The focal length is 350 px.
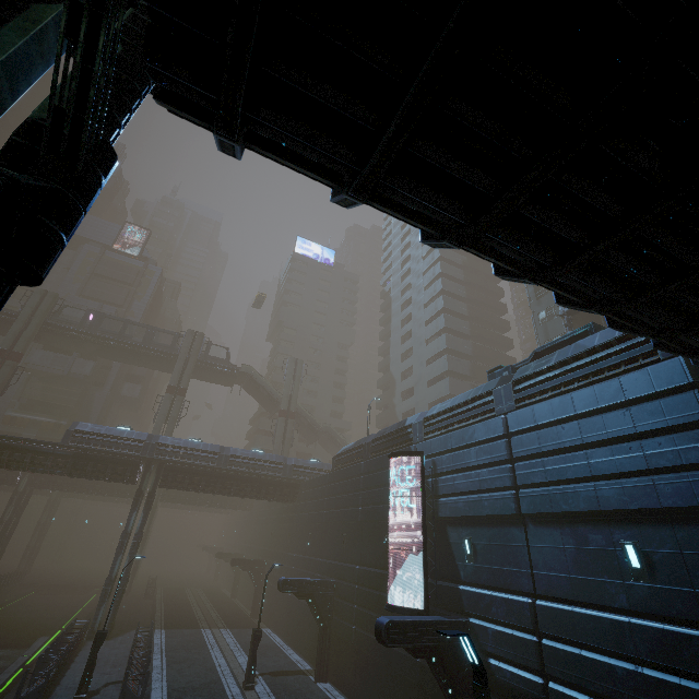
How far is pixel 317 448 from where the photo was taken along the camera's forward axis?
60812mm

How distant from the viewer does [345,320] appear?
254 feet

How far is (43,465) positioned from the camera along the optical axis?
2653cm

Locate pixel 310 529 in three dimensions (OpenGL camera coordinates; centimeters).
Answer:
(-321, -1486, -2891)

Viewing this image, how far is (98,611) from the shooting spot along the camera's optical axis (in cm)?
2455

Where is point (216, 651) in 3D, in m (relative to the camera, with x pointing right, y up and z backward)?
(-9.06, -20.62, -23.86)

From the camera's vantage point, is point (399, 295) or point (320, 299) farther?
point (320, 299)

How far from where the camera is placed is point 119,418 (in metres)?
63.0

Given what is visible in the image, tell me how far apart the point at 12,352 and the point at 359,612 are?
42.5 meters

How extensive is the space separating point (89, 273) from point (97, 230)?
11540mm

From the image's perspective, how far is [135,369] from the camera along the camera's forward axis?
188 feet

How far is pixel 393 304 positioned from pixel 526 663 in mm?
51321

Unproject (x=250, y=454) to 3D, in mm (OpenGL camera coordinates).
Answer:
(-9209, -9820, -32562)

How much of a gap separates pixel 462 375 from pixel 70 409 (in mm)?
53238

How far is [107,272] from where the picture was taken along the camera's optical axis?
58000 millimetres

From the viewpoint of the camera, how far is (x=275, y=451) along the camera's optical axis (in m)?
44.4

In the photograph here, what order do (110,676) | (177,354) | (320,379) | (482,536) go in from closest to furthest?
1. (482,536)
2. (110,676)
3. (177,354)
4. (320,379)

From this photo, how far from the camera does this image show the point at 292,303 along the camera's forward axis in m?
73.2

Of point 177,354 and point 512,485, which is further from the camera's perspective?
point 177,354

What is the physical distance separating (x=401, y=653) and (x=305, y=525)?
53.1 ft

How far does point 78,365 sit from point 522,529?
5666 centimetres

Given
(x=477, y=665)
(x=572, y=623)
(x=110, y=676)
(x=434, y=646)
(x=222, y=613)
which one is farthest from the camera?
(x=222, y=613)

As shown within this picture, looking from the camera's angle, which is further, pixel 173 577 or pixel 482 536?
pixel 173 577
